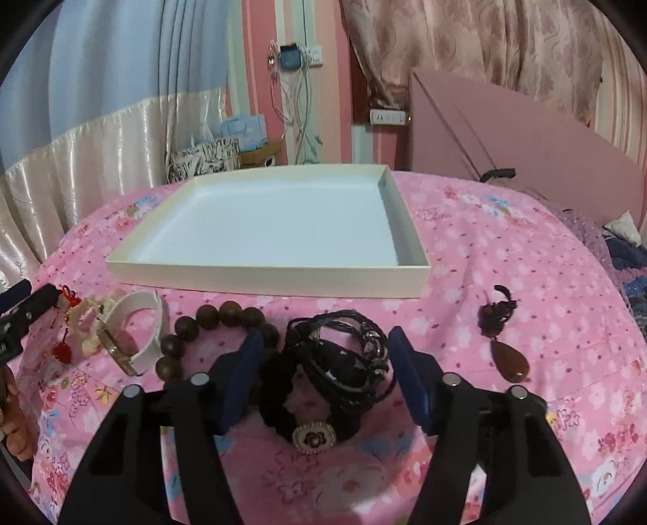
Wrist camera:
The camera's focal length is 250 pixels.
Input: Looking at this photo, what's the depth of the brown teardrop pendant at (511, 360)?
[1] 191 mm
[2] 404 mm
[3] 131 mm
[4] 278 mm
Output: [3] 131 mm
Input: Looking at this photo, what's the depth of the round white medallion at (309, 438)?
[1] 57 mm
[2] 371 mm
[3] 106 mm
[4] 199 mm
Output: [3] 106 mm
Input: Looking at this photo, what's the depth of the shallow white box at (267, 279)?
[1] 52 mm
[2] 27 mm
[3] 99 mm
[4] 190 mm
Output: [4] 190 mm
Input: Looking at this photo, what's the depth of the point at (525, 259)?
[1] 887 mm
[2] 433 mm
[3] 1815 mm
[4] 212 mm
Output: [4] 212 mm
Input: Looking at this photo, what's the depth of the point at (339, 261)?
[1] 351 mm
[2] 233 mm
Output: [2] 233 mm
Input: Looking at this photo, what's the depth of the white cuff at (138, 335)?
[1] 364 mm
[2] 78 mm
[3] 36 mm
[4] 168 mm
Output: [4] 168 mm
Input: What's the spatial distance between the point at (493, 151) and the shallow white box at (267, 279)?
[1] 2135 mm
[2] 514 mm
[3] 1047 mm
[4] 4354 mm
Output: [3] 1047 mm
